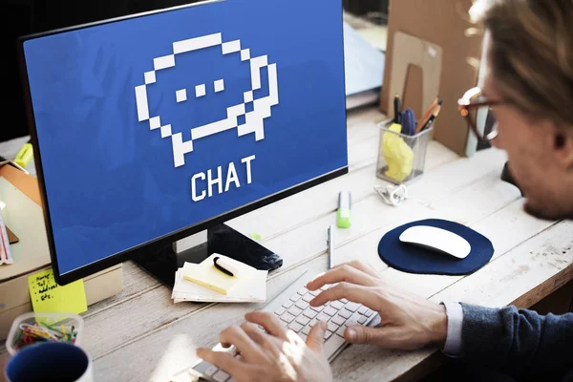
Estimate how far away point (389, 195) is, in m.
1.421
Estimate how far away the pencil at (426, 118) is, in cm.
146.2
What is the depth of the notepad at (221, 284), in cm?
111.3
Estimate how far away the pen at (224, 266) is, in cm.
113.4
